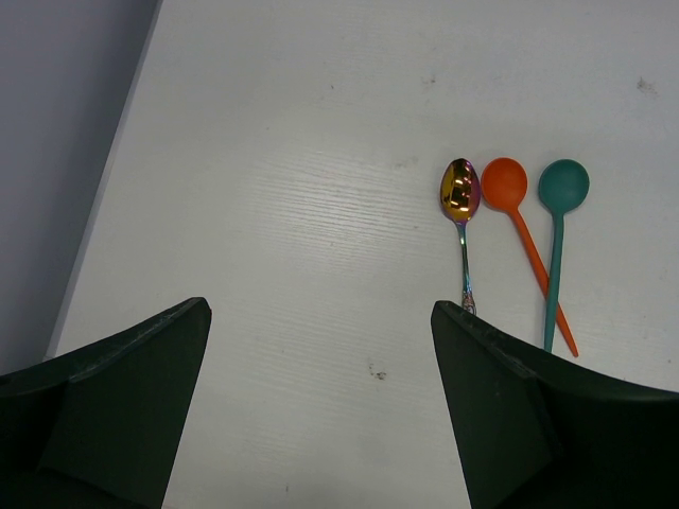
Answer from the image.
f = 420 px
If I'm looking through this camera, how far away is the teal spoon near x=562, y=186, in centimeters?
35 cm or so.
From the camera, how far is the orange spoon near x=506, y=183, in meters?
0.35 m or so.
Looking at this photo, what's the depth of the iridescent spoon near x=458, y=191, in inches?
Somewhere near 14 in.
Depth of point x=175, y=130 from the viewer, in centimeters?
About 39 cm from the camera.
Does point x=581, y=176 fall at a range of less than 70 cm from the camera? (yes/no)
Yes
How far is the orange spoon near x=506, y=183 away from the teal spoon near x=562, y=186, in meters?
About 0.05 m apart.
